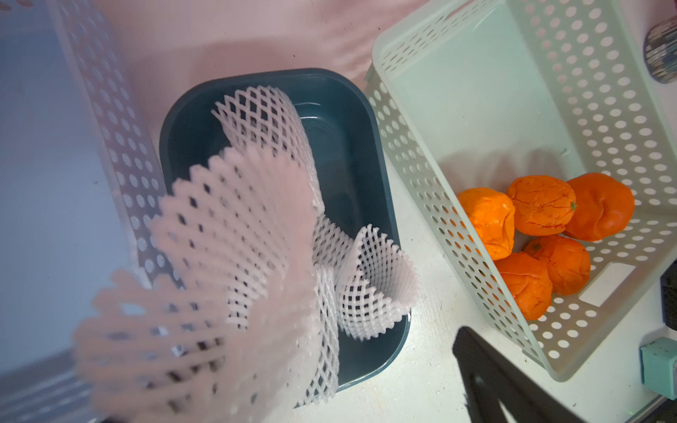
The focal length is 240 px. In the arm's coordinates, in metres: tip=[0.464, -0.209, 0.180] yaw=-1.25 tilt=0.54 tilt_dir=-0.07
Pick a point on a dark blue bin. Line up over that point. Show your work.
Dark blue bin: pixel (335, 110)
Spot straight below the gripper: (306, 262)
Offset right in the picture ≈ 0.025 m
Offset up in the picture ≈ 0.141 m
Picture right, in the arm's axes = (cos(yaw), sin(yaw)) = (cos(-1.25), sin(-1.25)) = (0.315, -0.949)
Picture up, in the arm's axes = (-sin(yaw), cos(yaw)) = (0.949, 0.315)
Move = offset right × picture right + offset up × picture up = 0.025 × (0.315, -0.949) + 0.141 × (0.949, 0.315) = (0.142, 0.021) m
New position = tip + move = (0.464, -0.209) + (0.142, 0.021) = (0.606, -0.188) m
Length of the move = √(0.142² + 0.021²) = 0.144 m
Lined up before the move (within 0.02 m)? 0.144 ≥ 0.02, so no
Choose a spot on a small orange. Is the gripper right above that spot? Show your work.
Small orange: pixel (487, 206)
Spot straight below the gripper: (306, 262)
Offset right in the picture ≈ 0.171 m
Offset up in the picture ≈ 0.055 m
Picture right, in the arm's axes = (cos(yaw), sin(yaw)) = (cos(-1.25), sin(-1.25)) = (0.315, -0.949)
Picture up, in the arm's axes = (-sin(yaw), cos(yaw)) = (0.949, 0.315)
Move = offset right × picture right + offset up × picture up = 0.171 × (0.315, -0.949) + 0.055 × (0.949, 0.315) = (0.106, -0.145) m
New position = tip + move = (0.464, -0.209) + (0.106, -0.145) = (0.570, -0.354) m
Length of the move = √(0.106² + (-0.145)²) = 0.180 m
Lined up (within 0.02 m)? 0.180 ≥ 0.02, so no
